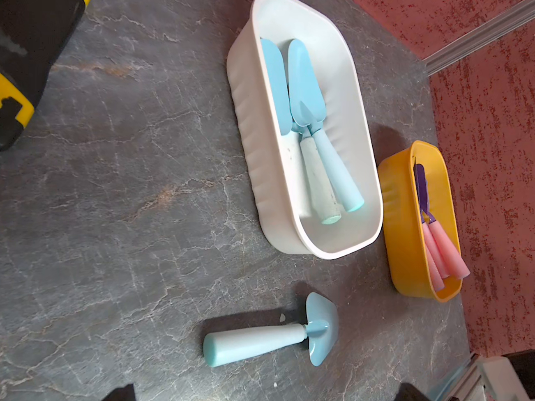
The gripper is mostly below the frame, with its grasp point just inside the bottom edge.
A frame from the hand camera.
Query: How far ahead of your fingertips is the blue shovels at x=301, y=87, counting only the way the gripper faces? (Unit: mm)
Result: 313 millimetres.
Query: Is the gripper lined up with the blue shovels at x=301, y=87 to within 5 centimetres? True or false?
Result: false
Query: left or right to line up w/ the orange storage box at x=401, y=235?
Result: Should be right.
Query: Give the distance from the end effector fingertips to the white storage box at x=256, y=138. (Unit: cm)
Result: Roughly 22.3 centimetres.
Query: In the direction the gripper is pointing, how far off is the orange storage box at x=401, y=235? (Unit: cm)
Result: Roughly 33.2 centimetres ahead of the tips.
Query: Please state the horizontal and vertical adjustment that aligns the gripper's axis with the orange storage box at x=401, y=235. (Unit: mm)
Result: It's 219 millimetres to the right and 101 millimetres down in the gripper's frame.
